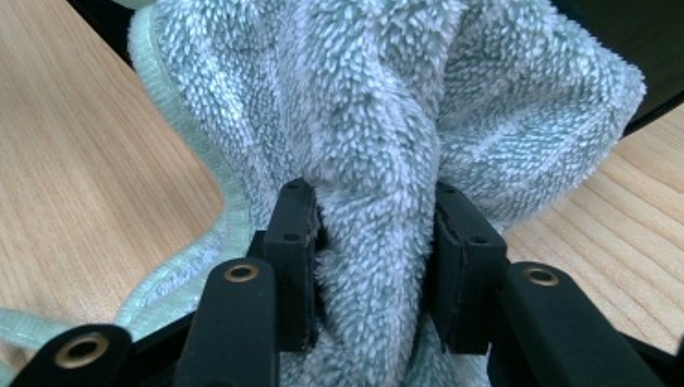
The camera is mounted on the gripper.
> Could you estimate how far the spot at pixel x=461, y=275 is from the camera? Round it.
The camera is 0.07m from the spot at pixel x=461, y=275.
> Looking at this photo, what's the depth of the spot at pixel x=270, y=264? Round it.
Approximately 0.07m.
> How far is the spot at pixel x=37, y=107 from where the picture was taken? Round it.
About 0.16m from the camera.
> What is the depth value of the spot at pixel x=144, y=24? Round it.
Its depth is about 0.08m.
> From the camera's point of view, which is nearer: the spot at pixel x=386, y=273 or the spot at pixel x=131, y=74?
Should be the spot at pixel x=386, y=273.
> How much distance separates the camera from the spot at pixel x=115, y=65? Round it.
I'd estimate 0.18m.
